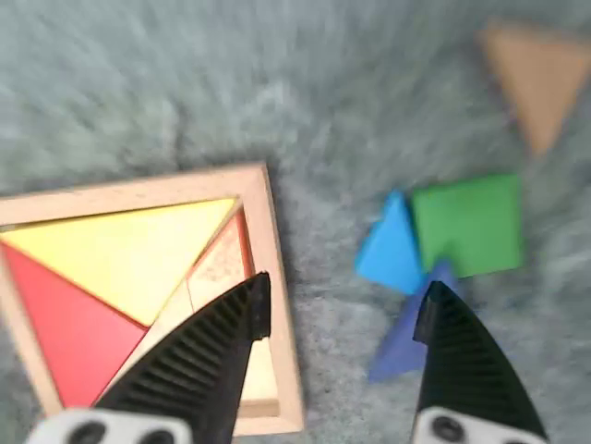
Query: Depth to the light blue triangle @ (393, 250), please.
Result: ~0.153 meters
Query: Give me the range from the camera to the tan triangle @ (536, 74).
Result: ~0.132 meters
Query: Is pixel (124, 329) in front of pixel (266, 147), as seen from the camera?
Result: no
